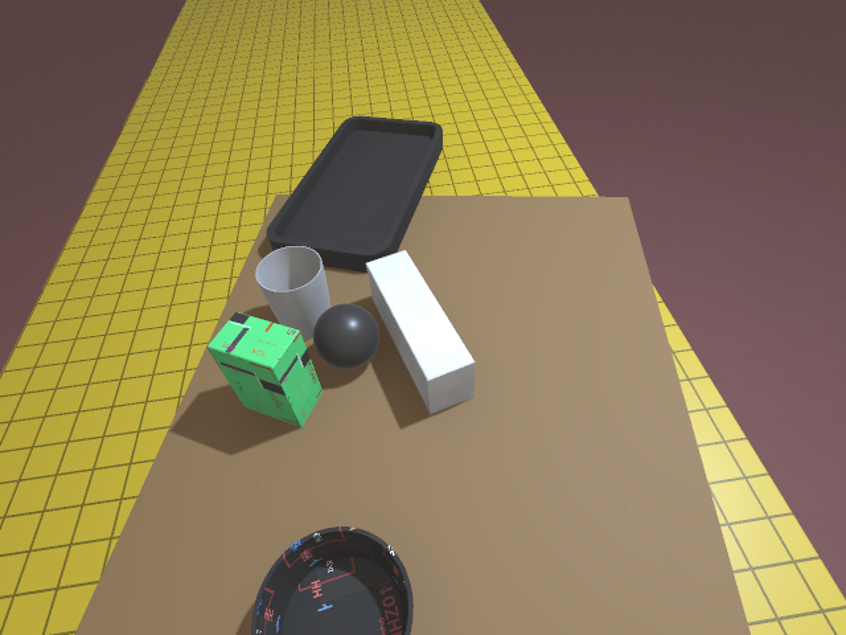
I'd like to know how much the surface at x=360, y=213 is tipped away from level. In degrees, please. ~0 deg
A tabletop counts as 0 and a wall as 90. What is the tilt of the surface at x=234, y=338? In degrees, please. ~0 deg
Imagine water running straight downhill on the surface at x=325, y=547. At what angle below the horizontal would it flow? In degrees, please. ~80 deg
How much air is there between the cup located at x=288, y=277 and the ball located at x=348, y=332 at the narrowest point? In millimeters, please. ~10 mm
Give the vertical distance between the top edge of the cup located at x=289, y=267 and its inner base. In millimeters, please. ~67 mm
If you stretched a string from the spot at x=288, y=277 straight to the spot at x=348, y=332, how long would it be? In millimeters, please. ~107 mm
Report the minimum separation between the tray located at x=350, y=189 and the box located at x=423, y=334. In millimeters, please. ~35 mm
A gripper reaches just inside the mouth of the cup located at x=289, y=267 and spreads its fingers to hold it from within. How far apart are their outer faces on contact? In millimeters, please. ~55 mm
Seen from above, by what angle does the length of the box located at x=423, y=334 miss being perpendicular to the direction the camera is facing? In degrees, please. ~67 deg
